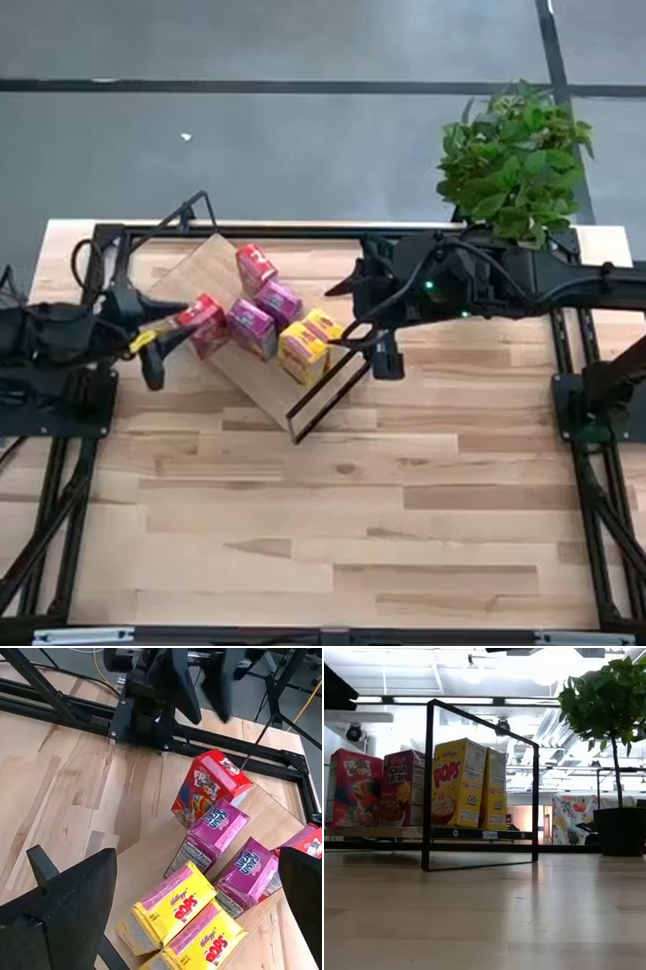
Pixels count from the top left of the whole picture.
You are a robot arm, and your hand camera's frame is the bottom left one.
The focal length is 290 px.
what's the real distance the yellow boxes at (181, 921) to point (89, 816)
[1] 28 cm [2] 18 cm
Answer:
[1] 28 cm
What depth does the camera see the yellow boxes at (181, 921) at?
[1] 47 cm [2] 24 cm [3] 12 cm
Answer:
[2] 24 cm
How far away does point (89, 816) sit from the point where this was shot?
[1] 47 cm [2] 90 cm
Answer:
[1] 47 cm
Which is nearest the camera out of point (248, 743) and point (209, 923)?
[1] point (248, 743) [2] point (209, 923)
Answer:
[2] point (209, 923)
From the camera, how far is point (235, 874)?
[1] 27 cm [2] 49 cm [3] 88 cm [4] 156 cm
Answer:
[1] 27 cm
